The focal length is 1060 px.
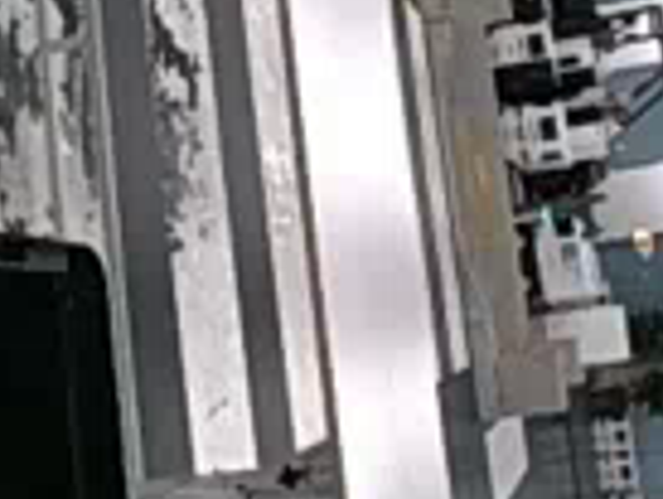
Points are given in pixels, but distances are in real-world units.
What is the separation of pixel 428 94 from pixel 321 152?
4988 millimetres

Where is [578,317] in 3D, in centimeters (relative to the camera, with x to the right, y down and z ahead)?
(209.2, 57.1, 878.3)

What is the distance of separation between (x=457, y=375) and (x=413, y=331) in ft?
14.432

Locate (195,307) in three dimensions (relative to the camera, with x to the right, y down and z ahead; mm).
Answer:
(-334, 144, 2681)

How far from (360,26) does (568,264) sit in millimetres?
7251

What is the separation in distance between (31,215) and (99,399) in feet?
5.499

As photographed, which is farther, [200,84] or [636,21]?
[636,21]

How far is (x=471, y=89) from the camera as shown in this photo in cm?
708.2

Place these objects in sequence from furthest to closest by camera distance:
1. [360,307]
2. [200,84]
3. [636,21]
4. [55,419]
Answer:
[636,21]
[200,84]
[360,307]
[55,419]

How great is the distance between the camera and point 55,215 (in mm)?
2129

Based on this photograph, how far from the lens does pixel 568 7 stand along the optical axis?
830.9 centimetres

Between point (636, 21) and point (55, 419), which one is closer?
point (55, 419)

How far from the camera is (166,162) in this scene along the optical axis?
2.656 meters

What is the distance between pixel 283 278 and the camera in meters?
3.410

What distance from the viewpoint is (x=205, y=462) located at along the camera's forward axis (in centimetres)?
260.8

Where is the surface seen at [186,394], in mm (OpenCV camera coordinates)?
(-341, 345, 2562)

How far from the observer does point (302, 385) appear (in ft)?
11.268

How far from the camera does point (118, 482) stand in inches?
17.48

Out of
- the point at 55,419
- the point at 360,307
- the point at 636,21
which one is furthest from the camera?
the point at 636,21

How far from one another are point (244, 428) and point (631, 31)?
6648mm

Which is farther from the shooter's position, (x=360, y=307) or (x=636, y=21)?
(x=636, y=21)

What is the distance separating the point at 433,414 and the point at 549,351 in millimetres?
5086

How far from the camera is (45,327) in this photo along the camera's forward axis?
437mm
